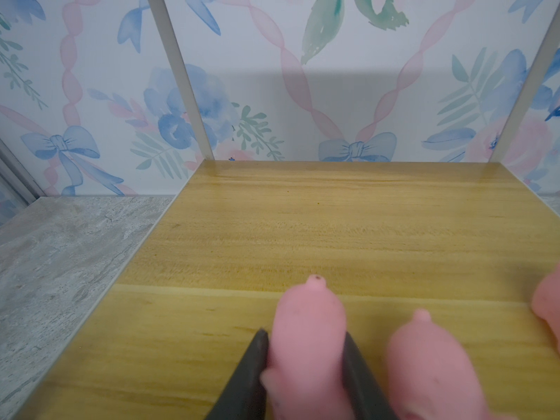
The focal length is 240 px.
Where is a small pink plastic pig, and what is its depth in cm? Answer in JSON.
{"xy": [300, 378], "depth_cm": 7.2}
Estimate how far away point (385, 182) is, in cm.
20.4
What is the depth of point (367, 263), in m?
0.143
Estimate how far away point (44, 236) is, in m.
0.408
